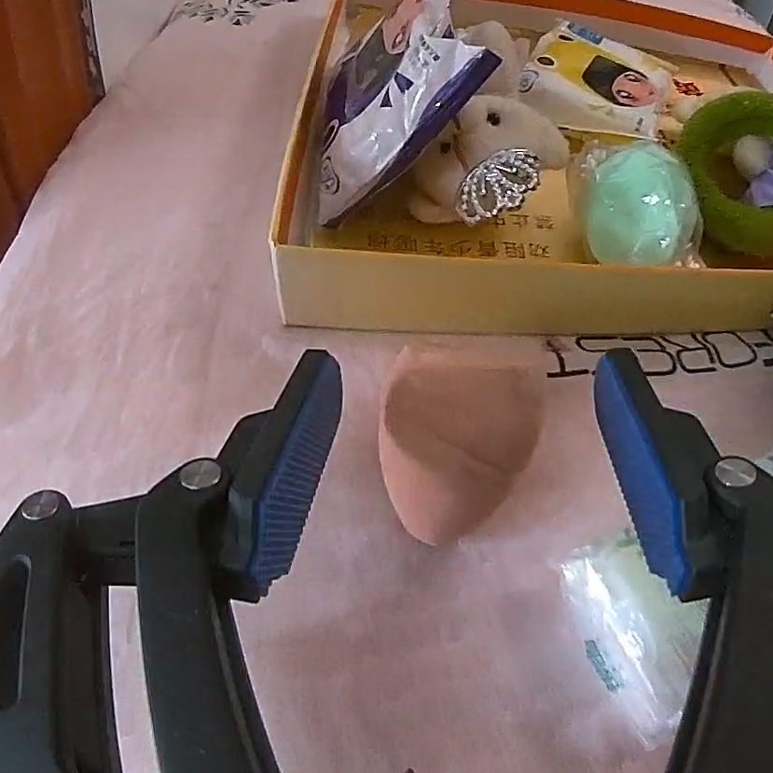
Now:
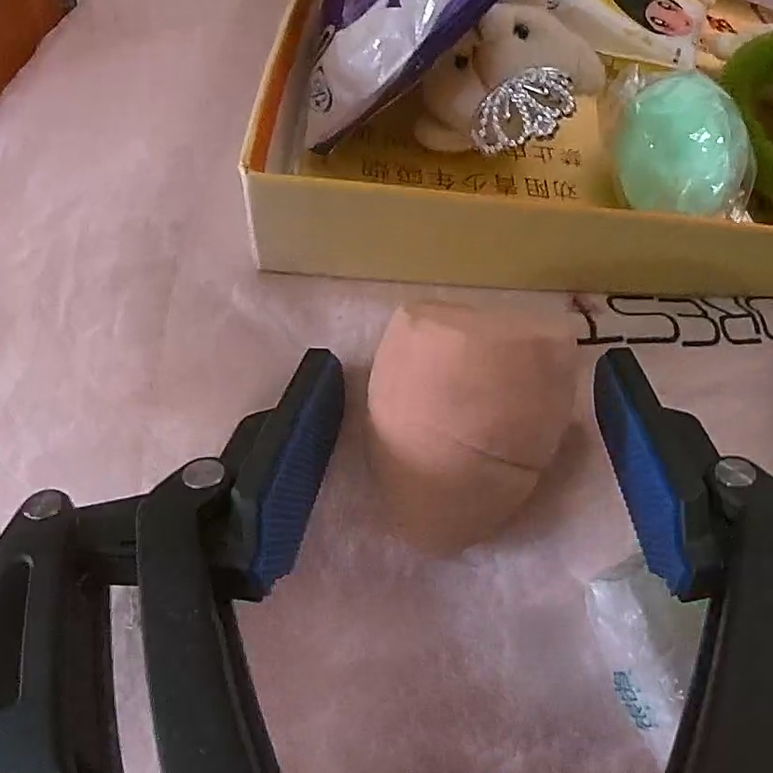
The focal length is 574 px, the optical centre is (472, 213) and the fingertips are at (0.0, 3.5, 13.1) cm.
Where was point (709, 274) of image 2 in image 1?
[666, 314]
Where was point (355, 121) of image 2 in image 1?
[359, 201]
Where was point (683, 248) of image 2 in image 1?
[642, 293]
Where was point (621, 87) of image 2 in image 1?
[584, 160]
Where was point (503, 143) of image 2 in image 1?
[481, 214]
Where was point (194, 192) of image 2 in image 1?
[228, 260]
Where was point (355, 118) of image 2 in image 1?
[358, 199]
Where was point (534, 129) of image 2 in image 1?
[505, 202]
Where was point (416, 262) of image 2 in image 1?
[413, 314]
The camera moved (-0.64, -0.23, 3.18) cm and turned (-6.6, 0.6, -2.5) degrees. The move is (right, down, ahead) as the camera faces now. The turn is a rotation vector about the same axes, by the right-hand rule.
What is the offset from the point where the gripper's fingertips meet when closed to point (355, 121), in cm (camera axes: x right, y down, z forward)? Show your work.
In image 1: (359, 201)
Lens distortion: small
Without the rotation = (359, 201) rotated by (6.6, -0.6, 2.5) degrees = (354, 129)
Shift in y = 129 − 121 = 8 px, too small to triangulate
Estimated depth ≈ 14.7 cm
Right of the camera = (x − centre x) × depth ÷ focal length = (355 − 472) × 14.7 ÷ 574 = -3.0 cm
Down from the camera = (y − centre y) × depth ÷ focal length = (121 − 213) × 14.7 ÷ 574 = -2.4 cm
Offset = (right, down, depth) − fingertips = (-3.0, -2.4, 14.7) − (0.0, 3.5, 13.1) = (-3.0, -5.9, 1.6) cm
Between the fingers? no
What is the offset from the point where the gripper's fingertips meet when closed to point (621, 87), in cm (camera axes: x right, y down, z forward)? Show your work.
In image 1: (584, 160)
Lens distortion: too large to triangulate
Estimated depth ≈ 16.4 cm
Right of the camera ≈ 4.4 cm
Down from the camera ≈ -3.8 cm
Offset = (right, down, depth) − fingertips = (4.4, -3.8, 16.4) − (0.0, 3.5, 13.1) = (4.4, -7.3, 3.3) cm
Between the fingers? no
